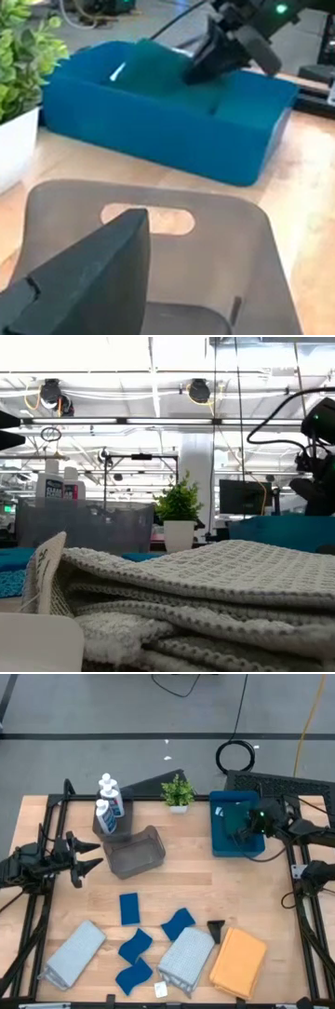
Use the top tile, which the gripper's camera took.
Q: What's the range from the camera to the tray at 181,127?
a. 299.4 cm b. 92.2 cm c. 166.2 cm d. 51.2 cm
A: d
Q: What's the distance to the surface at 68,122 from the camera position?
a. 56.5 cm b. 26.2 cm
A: a
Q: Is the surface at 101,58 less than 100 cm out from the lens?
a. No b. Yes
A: b
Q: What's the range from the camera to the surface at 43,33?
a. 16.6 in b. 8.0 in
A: a
